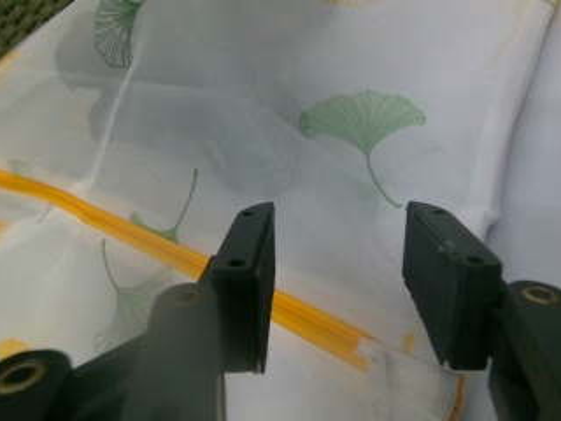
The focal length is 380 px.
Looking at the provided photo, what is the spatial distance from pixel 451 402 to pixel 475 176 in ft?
0.269

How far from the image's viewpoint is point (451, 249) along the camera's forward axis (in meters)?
0.073

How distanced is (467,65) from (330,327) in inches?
5.21

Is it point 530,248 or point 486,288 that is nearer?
point 486,288

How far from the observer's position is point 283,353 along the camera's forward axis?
0.482ft

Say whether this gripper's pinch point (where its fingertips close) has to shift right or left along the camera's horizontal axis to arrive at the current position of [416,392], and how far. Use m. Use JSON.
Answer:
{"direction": "right", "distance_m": 0.021}

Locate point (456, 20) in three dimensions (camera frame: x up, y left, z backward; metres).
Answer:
(0.096, -0.089, -0.184)

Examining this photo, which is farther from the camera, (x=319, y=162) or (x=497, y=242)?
(x=319, y=162)

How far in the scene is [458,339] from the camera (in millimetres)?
70

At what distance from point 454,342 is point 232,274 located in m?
0.045

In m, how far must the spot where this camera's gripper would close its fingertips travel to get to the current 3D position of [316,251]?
0.052

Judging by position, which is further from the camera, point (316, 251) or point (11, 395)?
point (316, 251)

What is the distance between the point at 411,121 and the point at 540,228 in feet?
0.236

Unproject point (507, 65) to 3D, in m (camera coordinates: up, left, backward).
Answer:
(0.064, -0.101, -0.161)

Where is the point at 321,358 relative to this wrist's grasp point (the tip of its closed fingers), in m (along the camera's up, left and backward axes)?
(-0.049, 0.001, -0.031)

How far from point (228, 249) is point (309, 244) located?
0.085 metres

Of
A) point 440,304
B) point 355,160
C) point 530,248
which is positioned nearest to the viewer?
point 440,304

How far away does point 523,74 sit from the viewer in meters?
0.156

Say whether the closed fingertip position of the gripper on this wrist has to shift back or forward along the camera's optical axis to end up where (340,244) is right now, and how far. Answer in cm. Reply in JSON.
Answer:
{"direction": "forward", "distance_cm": 4.7}

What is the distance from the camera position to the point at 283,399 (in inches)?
5.61

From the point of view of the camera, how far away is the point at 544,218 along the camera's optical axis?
12.8 cm

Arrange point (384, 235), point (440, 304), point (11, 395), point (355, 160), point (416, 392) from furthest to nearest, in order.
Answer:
1. point (355, 160)
2. point (384, 235)
3. point (416, 392)
4. point (440, 304)
5. point (11, 395)

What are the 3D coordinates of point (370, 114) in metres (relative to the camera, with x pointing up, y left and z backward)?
(0.046, -0.044, -0.181)

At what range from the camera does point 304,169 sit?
184 mm

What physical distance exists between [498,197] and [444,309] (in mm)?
83

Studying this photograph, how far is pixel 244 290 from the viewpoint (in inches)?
2.95

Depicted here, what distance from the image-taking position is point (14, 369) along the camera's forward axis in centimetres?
5.8
